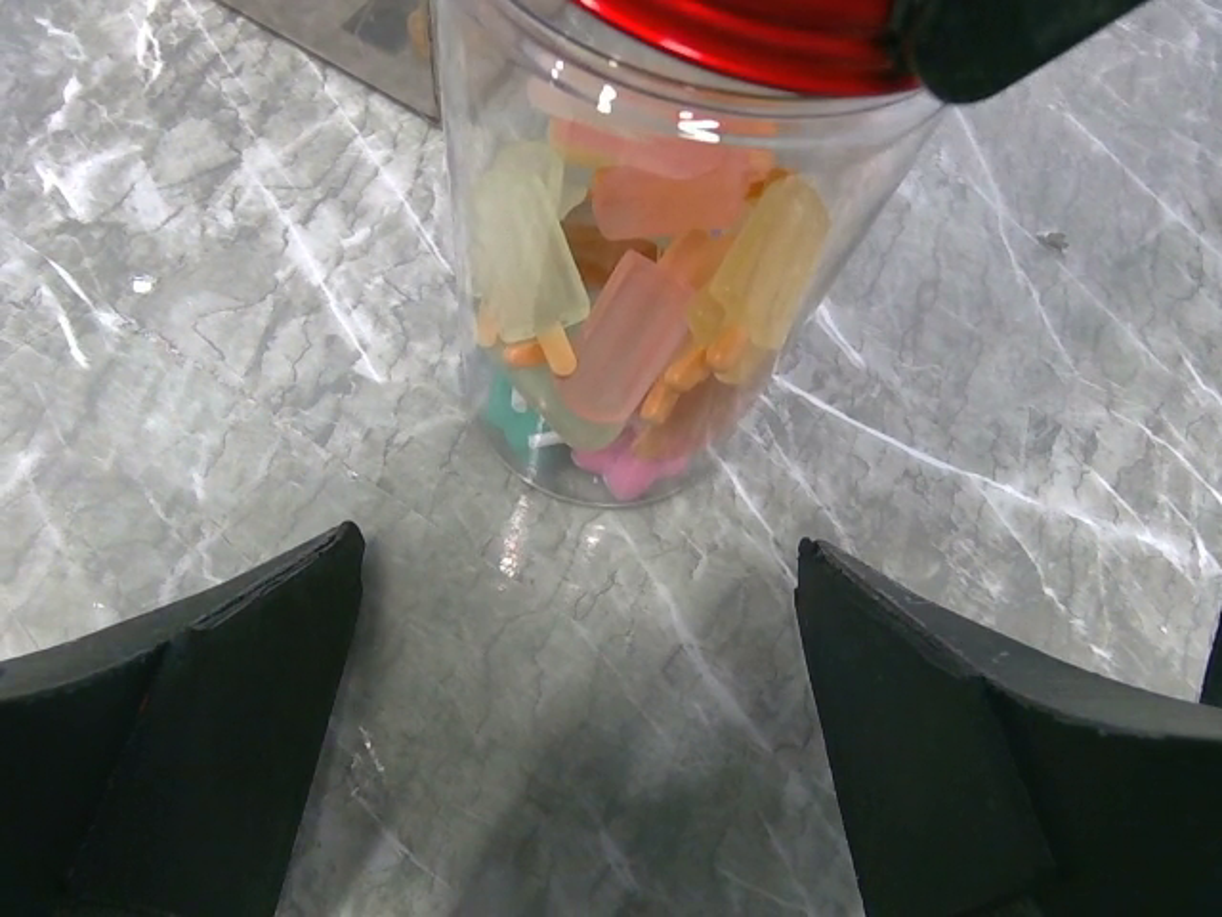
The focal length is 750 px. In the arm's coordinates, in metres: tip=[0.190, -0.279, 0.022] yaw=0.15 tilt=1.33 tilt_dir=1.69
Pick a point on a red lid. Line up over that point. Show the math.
Red lid: pixel (799, 46)
Going straight down, the gripper lands at: (573, 570)
Error right in the image ≈ 0.009 m
Error up in the image ≈ 0.012 m
Image right, in the arm's axes = (cos(yaw), sin(yaw)) = (cos(0.15), sin(0.15)) = (0.989, 0.149)
Image up, in the arm's axes = (-sin(yaw), cos(yaw)) = (-0.149, 0.989)
Move = error right · image right + error up · image up = 0.009 · (0.989, 0.149) + 0.012 · (-0.149, 0.989) = (0.007, 0.013) m
New position = tip + move = (0.190, -0.279) + (0.007, 0.013) = (0.197, -0.266) m
Length of the move = √(0.007² + 0.013²) = 0.015 m
Lined up to begin with (within 0.02 m)? 0.015 < 0.02, so yes
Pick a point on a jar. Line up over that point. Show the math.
Jar: pixel (676, 205)
Going straight down, the gripper lands at: (573, 570)
Error right in the image ≈ 0.003 m
Error up in the image ≈ 0.015 m
Image right, in the arm's axes = (cos(yaw), sin(yaw)) = (cos(0.15), sin(0.15)) = (0.989, 0.149)
Image up, in the arm's axes = (-sin(yaw), cos(yaw)) = (-0.149, 0.989)
Move = error right · image right + error up · image up = 0.003 · (0.989, 0.149) + 0.015 · (-0.149, 0.989) = (0.001, 0.015) m
New position = tip + move = (0.190, -0.279) + (0.001, 0.015) = (0.191, -0.264) m
Length of the move = √(0.001² + 0.015²) = 0.015 m
Lined up to begin with (within 0.02 m)? 0.015 < 0.02, so yes
